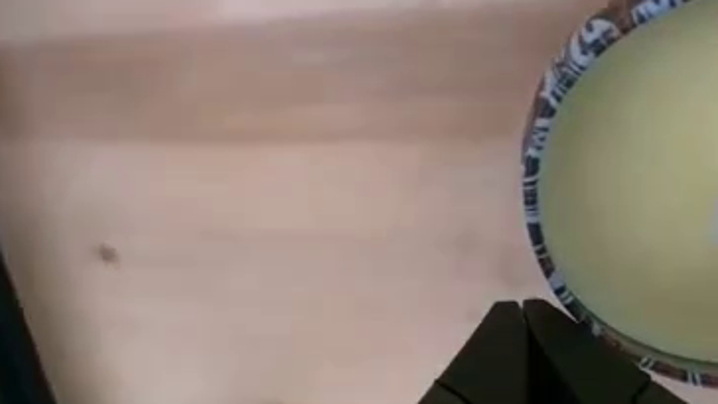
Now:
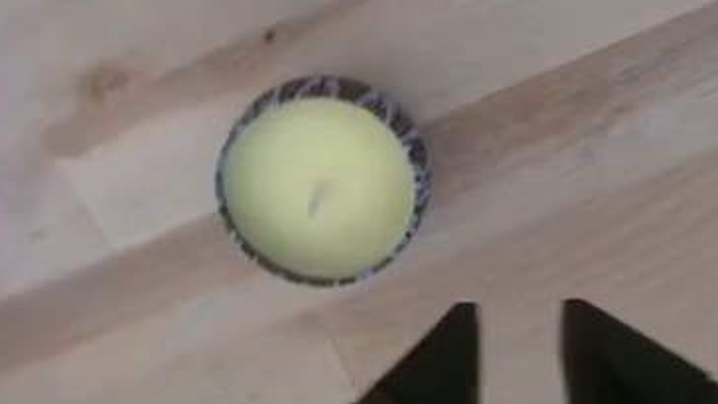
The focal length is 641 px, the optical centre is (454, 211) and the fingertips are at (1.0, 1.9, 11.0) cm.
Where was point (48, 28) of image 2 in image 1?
out of view
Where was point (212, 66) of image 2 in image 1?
out of view
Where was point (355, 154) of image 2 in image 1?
out of view
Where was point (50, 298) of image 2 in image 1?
[288, 50]
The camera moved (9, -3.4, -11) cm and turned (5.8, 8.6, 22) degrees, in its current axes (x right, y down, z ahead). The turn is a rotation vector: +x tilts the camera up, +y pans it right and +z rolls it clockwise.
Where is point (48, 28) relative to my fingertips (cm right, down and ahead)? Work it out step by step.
Match in image 1: out of view, so can't triangulate
Depth by eye: about 20.5 cm
Right of the camera: about -13.2 cm
Down from the camera: about -5.9 cm
From the fingertips = (right, down, depth) - fingertips = (-13.2, -5.9, 20.5) - (1.0, 1.9, 11.0) = (-14.2, -7.8, 9.5) cm
Would the fingertips close on that exact spot? no
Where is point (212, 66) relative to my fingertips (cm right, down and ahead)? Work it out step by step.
Match in image 1: out of view, so can't triangulate
Depth by eye: about 20.8 cm
Right of the camera = (x - centre x) * depth / focal length = (212 - 454) * 20.8 / 641 = -7.9 cm
Down from the camera = (y - centre y) * depth / focal length = (66 - 211) * 20.8 / 641 = -4.7 cm
From the fingertips = (right, down, depth) - fingertips = (-7.9, -4.7, 20.8) - (1.0, 1.9, 11.0) = (-8.9, -6.6, 9.8) cm
Would the fingertips close on that exact spot? no
